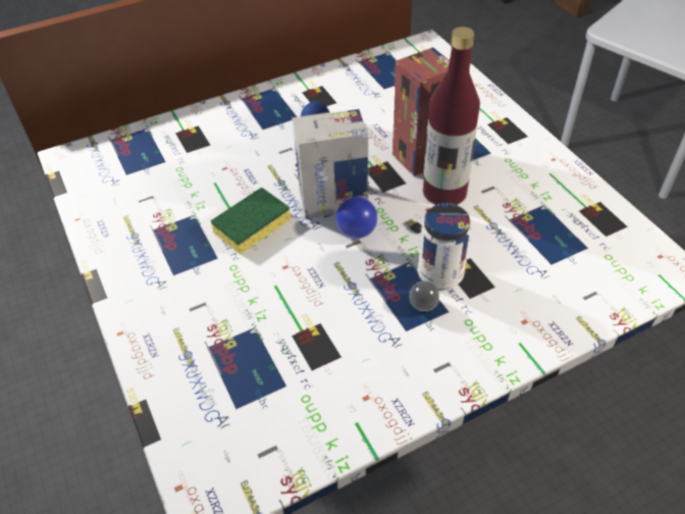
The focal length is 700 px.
The sponge @ (251,219) has a depth from the camera of 1120 millimetres.
The camera's distance to the ball @ (357,217) comes out to 1077 millimetres.
From the camera's viewpoint, the farther of pixel (374,167) and the jar @ (443,245) is pixel (374,167).
The estimated distance from the box @ (330,160) to the jar @ (443,245) is 229 millimetres.
In camera coordinates, pixel (430,148) has a depth of 1099 millimetres.
Checking pixel (211,416) against pixel (419,156), the one with less depth is pixel (211,416).
From the viewpoint of this photo, the box @ (330,160) is 1074 millimetres away.
